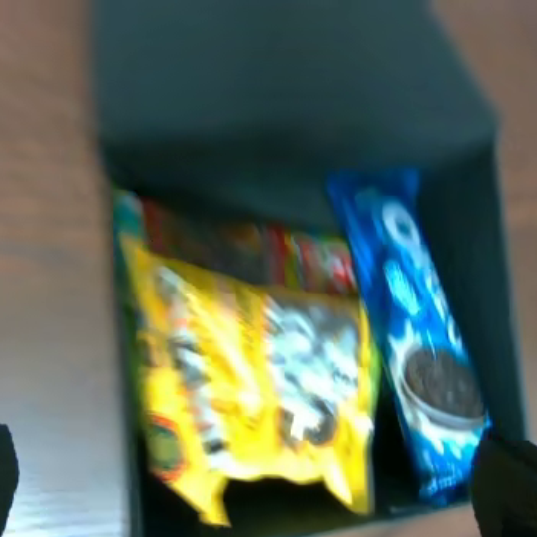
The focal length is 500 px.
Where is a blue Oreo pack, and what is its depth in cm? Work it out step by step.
Position in the image: (374, 198)
Opposite edges: (370, 175), (463, 481)
Size in the image = √((463 - 370)² + (481 - 175)²) = 320 px
Real size ≈ 17.0 cm
Depth = focal length × real size / size in the image = 500 × 17.0 / 320 = 26.6 cm
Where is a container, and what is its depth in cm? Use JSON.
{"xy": [260, 94], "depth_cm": 23.4}
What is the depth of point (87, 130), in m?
0.284
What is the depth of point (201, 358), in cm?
20.5
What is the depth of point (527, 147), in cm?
34.9
